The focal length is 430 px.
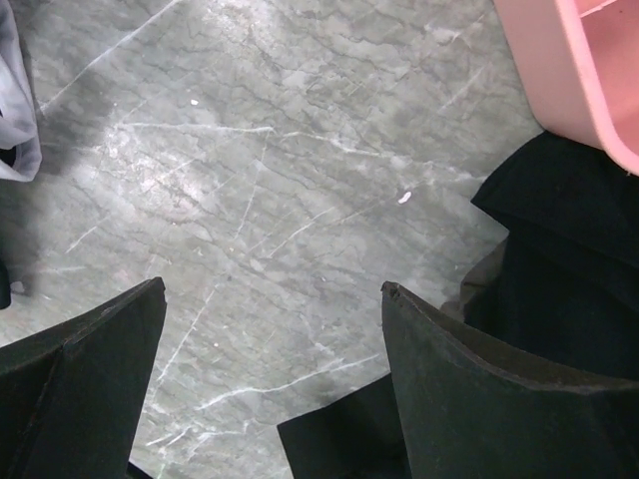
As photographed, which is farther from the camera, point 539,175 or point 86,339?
point 539,175

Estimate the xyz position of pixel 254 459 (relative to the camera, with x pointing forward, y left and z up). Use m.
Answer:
(0.304, 0.047, -0.156)

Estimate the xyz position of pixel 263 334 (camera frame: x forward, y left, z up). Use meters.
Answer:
(0.275, 0.037, -0.061)

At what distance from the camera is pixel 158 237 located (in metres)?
0.26

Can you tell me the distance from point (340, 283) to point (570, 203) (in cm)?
12.4

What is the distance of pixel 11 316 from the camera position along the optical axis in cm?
28.9

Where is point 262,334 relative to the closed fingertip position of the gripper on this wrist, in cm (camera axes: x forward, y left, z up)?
(12.7, 2.0, -4.3)

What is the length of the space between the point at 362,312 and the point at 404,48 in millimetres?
149

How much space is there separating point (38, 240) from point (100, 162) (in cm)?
7.3

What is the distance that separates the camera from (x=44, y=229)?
26.8 cm

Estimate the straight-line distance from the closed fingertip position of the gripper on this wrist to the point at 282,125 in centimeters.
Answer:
12.1

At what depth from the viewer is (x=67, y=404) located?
3.20 inches

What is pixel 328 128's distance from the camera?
0.24 m

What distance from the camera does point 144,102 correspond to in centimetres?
24.0

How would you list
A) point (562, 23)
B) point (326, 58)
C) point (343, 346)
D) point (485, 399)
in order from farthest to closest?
point (343, 346) > point (326, 58) > point (562, 23) > point (485, 399)

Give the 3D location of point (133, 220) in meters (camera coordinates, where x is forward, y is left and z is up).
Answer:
(0.261, 0.116, 0.012)

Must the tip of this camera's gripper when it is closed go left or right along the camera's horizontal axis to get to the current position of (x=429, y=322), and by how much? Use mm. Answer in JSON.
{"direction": "right", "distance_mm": 43}

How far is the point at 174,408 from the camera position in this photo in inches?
11.74

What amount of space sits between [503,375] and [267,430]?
258 millimetres

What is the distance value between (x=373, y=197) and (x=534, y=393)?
0.19 m

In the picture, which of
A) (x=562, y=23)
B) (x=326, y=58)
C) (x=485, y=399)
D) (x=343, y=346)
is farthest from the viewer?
(x=343, y=346)

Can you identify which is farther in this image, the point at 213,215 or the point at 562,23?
the point at 213,215

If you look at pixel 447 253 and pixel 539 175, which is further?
pixel 447 253

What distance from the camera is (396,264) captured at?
10.04 inches

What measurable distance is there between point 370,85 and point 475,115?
0.06m

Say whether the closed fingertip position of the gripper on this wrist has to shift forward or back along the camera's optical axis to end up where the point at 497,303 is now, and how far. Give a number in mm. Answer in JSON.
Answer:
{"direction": "forward", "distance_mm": 64}

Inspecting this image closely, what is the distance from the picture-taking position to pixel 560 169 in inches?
7.99
